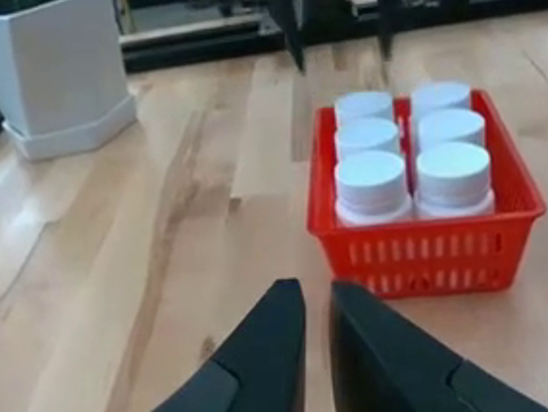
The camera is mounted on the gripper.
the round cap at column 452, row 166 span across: 30 mm
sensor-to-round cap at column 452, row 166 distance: 279 mm
